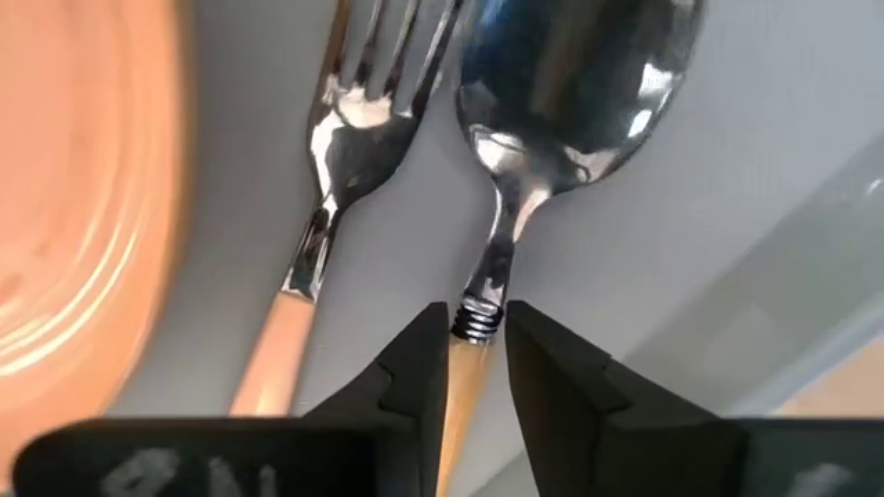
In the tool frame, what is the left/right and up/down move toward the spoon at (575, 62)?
right by 1.5 cm / up by 5.9 cm
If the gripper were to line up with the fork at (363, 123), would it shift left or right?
left
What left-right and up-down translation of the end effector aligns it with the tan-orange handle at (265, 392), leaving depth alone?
left by 5.7 cm / down by 2.1 cm
